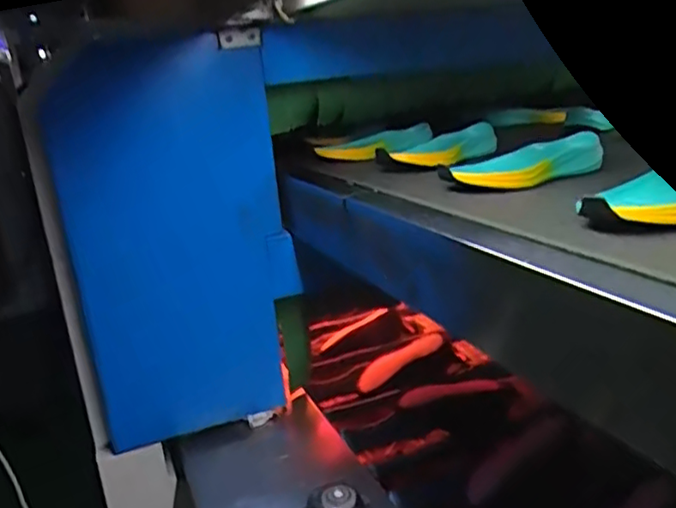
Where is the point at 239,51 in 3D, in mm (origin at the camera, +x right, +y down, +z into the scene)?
(-145, -298, 936)

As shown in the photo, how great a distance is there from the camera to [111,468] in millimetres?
1029

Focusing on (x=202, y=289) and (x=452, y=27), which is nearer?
(x=452, y=27)

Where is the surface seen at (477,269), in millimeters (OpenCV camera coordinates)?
(189, 21, 860)

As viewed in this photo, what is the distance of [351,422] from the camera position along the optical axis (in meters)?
1.176

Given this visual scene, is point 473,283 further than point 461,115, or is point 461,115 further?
point 461,115

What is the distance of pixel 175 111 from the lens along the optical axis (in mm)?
887

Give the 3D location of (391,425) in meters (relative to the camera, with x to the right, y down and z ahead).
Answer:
(0.097, 0.308, 1.144)

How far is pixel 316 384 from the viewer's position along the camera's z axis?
128.2 centimetres

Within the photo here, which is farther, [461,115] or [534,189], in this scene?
[461,115]

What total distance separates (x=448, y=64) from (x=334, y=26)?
335 millimetres

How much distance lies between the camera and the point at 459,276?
88.0cm

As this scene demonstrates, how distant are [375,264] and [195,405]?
82.1cm

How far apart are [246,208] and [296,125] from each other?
0.231 metres

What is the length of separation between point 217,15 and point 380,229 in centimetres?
39.6

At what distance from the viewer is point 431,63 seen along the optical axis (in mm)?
1160

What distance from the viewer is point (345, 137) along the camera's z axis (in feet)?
3.675

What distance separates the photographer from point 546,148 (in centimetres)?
81.2

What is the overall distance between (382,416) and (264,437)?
0.724 ft

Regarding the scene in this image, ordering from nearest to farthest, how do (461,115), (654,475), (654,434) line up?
1. (654,434)
2. (654,475)
3. (461,115)

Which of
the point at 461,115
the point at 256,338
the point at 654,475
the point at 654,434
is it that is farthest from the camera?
the point at 256,338

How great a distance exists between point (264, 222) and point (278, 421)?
38.6 centimetres

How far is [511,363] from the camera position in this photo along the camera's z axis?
93.5 centimetres
